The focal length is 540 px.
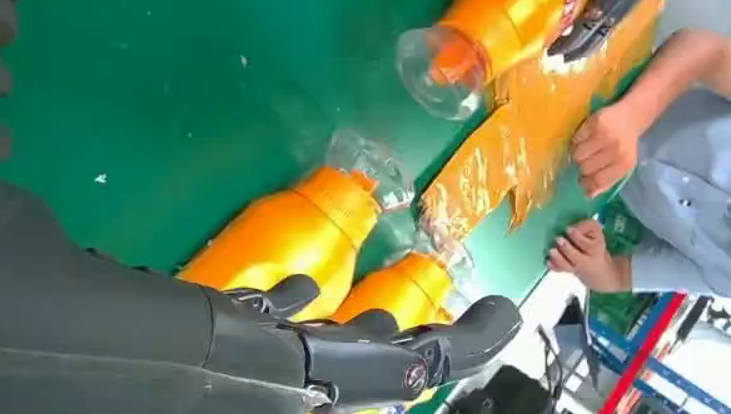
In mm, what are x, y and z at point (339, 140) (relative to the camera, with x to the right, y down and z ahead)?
(-15, -41, 329)

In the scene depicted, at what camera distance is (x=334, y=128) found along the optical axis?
1.104ft

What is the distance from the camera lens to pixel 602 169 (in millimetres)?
640

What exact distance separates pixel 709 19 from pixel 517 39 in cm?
94.7

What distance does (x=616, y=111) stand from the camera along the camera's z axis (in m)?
0.624

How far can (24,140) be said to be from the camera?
8.41 inches

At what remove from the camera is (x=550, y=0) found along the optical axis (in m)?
0.311

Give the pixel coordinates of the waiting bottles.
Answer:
(289, 235)

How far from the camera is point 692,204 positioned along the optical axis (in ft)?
2.639

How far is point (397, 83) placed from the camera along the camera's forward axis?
35.8cm

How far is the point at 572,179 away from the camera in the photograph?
718mm

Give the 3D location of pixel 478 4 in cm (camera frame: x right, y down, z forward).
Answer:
(6.5, -11.7, 30.4)

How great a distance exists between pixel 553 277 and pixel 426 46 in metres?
0.649
